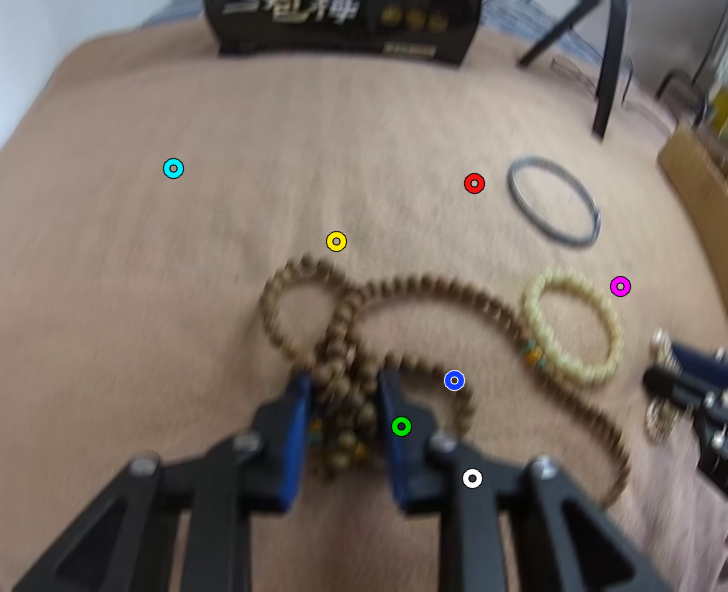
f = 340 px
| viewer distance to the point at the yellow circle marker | 6 inches |
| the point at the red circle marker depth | 7 inches |
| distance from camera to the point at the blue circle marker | 5 inches |
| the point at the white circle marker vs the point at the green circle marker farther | the point at the green circle marker |
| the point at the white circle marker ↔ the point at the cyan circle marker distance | 8 inches |
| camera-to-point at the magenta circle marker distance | 6 inches |
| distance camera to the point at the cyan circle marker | 6 inches |
